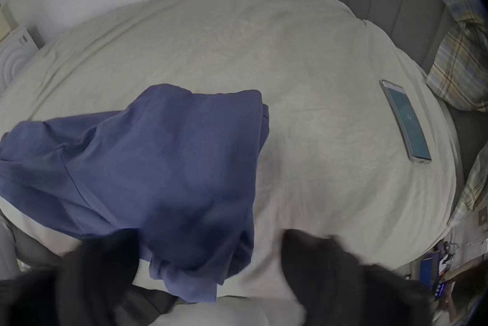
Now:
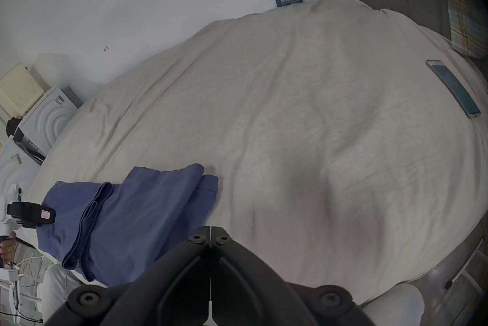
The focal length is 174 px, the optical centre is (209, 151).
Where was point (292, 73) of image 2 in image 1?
[202, 52]
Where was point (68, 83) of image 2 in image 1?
[35, 23]
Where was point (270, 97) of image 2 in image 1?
[164, 73]
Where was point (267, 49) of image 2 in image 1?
[202, 23]
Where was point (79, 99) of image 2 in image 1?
[42, 40]
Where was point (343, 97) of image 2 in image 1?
[233, 85]
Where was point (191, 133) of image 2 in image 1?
[94, 95]
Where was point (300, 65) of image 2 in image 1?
[217, 45]
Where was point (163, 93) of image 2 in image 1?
[97, 51]
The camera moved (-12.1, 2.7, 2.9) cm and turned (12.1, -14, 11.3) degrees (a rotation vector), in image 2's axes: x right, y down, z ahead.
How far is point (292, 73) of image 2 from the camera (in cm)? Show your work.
Match in image 1: (202, 52)
Lens distortion: too large to triangulate
Estimated depth: about 27.2 cm
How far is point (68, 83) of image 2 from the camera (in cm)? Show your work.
Match in image 1: (35, 23)
Lens distortion: too large to triangulate
Estimated depth: about 123.6 cm
